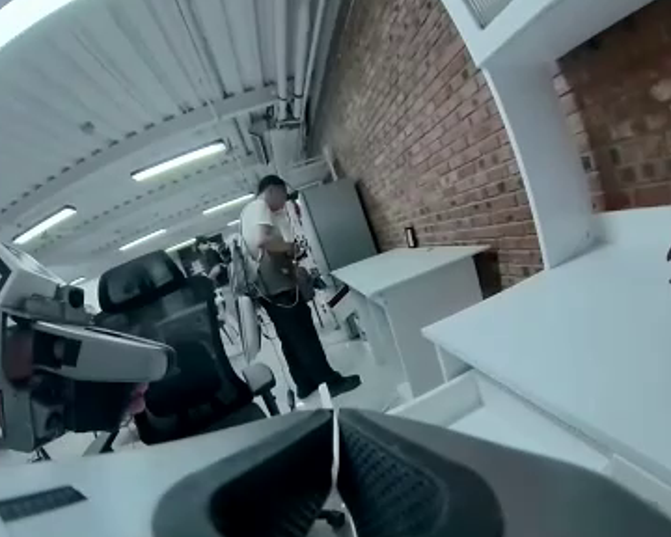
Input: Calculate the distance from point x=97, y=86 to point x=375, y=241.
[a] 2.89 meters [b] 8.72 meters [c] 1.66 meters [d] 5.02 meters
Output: [a]
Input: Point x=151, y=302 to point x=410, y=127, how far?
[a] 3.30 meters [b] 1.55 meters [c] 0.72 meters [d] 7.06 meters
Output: [b]
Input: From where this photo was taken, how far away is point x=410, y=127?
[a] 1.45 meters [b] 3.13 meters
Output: [a]
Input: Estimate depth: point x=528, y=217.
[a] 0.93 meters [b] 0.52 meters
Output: [a]
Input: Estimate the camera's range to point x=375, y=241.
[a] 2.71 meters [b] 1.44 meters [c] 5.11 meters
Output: [a]
